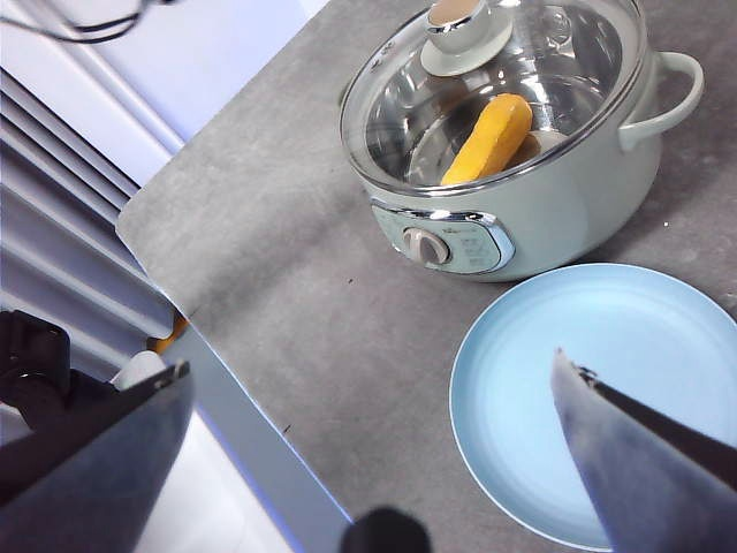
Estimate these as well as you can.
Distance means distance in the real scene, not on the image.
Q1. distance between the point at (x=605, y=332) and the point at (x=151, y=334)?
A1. It's about 157.6 cm.

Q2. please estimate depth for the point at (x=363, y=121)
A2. Looks like 47.0 cm.

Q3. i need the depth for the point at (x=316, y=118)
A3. It's roughly 73.7 cm from the lens.

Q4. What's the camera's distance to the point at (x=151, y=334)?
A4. It's roughly 167.8 cm from the lens.

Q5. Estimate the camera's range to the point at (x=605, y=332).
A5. Maybe 39.2 cm.

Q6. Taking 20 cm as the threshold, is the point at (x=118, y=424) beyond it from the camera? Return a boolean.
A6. False

